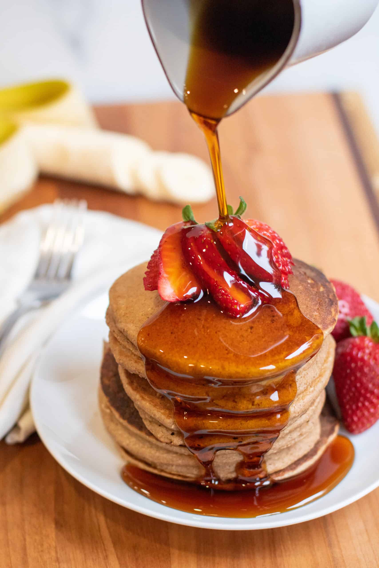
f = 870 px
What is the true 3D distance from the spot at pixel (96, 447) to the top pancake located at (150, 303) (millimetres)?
I get 70 millimetres.

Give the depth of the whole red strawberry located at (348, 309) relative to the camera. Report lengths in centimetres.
About 42.2 centimetres from the camera.

